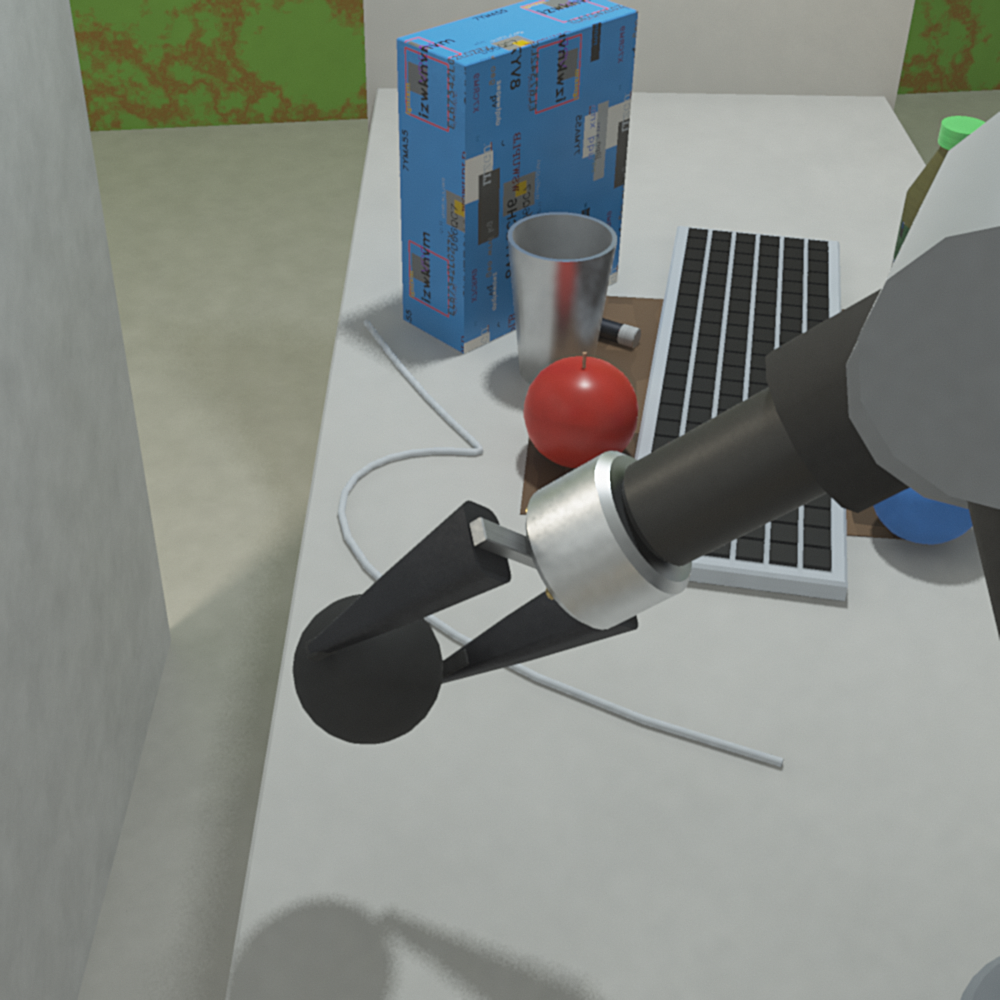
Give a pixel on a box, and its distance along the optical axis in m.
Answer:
(505, 149), 0.947 m

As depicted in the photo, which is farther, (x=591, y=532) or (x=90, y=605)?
(x=90, y=605)

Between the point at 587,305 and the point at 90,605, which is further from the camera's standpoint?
the point at 90,605

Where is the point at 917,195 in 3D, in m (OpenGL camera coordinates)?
(0.277, 0.202, -0.945)

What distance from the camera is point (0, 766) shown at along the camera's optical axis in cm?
120.8

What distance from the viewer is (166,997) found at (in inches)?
57.42

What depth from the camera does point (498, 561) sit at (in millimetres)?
513

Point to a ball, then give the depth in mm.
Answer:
(369,680), 562 mm

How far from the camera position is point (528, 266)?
0.916m

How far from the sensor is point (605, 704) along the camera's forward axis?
0.730 m

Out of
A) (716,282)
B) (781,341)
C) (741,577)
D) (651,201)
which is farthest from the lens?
(651,201)

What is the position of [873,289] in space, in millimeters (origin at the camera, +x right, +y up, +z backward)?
(289, 163, -1102)

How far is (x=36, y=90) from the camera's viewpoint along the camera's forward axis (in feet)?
4.217

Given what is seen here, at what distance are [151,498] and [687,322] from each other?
1300 millimetres

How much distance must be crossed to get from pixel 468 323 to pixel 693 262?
205 millimetres

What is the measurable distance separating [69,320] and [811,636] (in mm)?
892

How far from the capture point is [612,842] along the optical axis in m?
0.664

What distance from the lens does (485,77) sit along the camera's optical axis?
0.903 meters

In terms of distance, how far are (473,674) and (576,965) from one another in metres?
0.133
